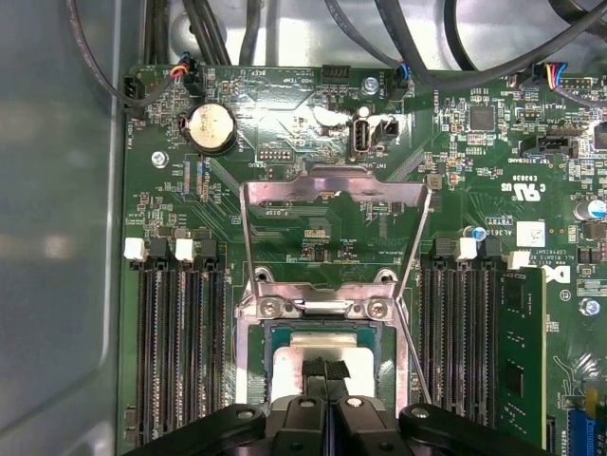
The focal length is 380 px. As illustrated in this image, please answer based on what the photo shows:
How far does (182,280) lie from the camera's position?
0.165 m

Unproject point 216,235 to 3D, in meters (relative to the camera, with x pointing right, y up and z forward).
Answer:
(-0.039, -0.001, 0.170)

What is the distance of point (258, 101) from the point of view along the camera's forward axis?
17.3 centimetres

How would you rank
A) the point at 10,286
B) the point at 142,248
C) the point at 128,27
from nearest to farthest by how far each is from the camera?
1. the point at 10,286
2. the point at 142,248
3. the point at 128,27

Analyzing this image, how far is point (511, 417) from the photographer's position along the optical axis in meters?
0.153

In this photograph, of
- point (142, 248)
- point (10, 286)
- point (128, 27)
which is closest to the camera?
point (10, 286)

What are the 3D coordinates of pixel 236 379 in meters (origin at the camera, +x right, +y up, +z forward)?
(-0.030, -0.065, 0.167)

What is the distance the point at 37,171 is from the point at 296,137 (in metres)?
0.101

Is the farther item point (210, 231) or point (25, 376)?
point (210, 231)

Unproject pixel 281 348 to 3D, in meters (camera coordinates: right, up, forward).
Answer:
(-0.009, -0.049, 0.158)

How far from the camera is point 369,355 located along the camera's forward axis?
16.1 cm

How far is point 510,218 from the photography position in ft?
0.565

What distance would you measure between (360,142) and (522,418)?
0.129 m

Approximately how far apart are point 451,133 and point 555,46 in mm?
56

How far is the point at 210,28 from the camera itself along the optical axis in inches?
7.20

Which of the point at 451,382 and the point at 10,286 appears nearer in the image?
the point at 10,286

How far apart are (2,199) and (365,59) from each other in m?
0.162

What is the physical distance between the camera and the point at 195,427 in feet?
0.313

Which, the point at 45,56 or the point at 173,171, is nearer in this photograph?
the point at 45,56

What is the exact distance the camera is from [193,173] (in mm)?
171

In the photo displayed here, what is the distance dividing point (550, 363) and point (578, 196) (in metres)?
0.078

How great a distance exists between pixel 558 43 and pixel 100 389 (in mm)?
247

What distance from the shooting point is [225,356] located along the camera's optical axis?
0.549ft
